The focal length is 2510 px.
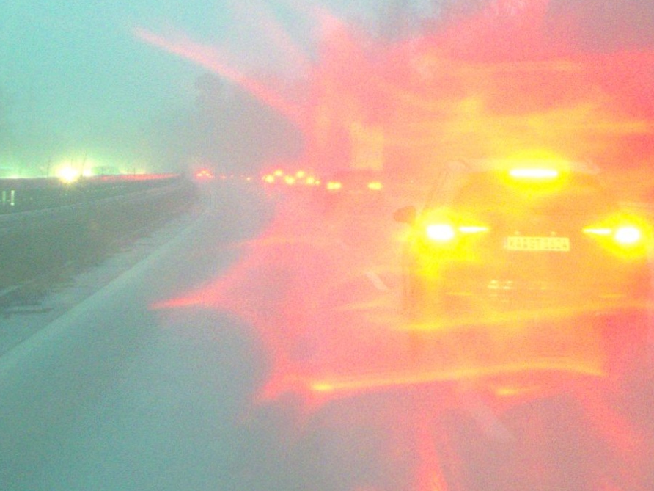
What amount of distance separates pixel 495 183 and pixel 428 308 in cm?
102

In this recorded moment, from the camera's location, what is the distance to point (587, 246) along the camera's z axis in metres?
18.0

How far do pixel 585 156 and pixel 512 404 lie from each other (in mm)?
1838

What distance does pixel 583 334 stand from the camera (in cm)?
1794

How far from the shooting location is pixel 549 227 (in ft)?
59.0

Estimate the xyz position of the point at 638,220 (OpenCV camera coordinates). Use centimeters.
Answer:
(224, -18, 1803)

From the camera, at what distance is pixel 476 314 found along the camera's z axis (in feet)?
59.0

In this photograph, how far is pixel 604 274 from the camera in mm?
18020

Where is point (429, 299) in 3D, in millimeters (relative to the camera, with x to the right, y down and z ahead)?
(723, 381, 17807)

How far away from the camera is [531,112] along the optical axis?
708 inches

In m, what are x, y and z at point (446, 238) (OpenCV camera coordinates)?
(0.85, -0.05, 17.97)

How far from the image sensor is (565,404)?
18088mm

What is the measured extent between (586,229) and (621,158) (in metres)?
0.56

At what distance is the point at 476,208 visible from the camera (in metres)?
18.1

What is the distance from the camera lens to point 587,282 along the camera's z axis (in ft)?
59.0

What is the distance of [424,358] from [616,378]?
1.38 meters

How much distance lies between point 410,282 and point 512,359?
908 millimetres

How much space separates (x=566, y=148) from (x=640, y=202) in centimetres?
66
